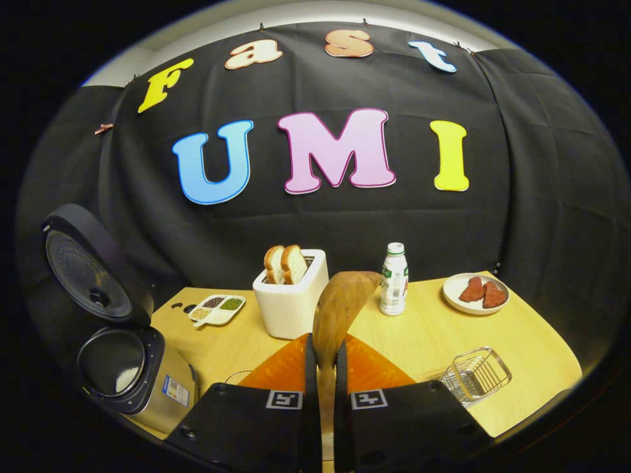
What is the Euclidean distance between the spoon at (336, 308) and the table at (422, 335)? A rough figure will do.

Measured point to point, the spoon at (336, 308) and the table at (422, 335) are 41 cm apart.

depth of the toaster at (291, 299) relative to the spoon at (336, 308), how much more
A rough figure will do.

The camera's distance to the toaster at (291, 299) is greater than its distance to the spoon at (336, 308) by 28 cm.

Depth-wise, the table at (422, 335) or point (219, 116): which comes first?

Out of the table at (422, 335) and point (219, 116), closest to the camera is the table at (422, 335).

